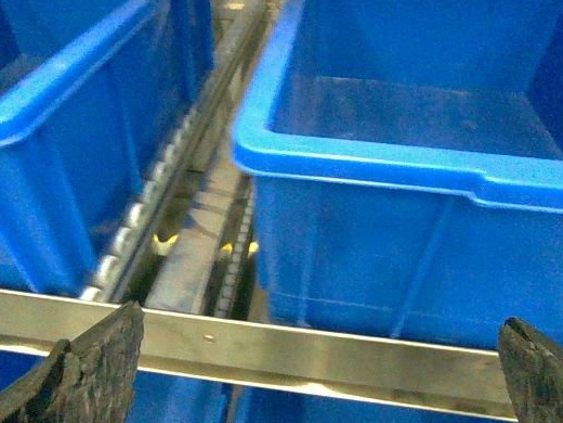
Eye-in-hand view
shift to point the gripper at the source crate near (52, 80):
Left: 144 mm, up: 16 mm
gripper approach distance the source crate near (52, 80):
187 mm
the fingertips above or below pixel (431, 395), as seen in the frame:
Above
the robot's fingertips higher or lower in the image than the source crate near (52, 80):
Lower
